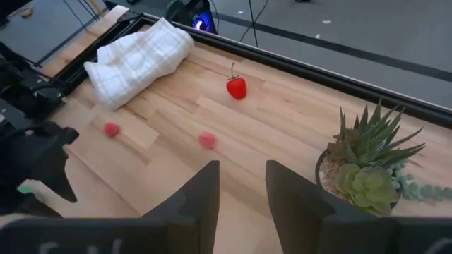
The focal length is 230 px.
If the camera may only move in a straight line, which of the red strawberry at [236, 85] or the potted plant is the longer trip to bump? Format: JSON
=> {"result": "the red strawberry"}
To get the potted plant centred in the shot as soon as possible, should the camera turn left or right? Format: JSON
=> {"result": "right"}
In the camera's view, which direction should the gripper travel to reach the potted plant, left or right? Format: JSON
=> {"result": "right"}
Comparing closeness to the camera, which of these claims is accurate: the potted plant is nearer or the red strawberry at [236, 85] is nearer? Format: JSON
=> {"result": "the potted plant is nearer"}
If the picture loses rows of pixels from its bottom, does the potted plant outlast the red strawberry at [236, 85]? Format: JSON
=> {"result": "no"}
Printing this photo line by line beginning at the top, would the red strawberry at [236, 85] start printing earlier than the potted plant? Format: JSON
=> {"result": "yes"}
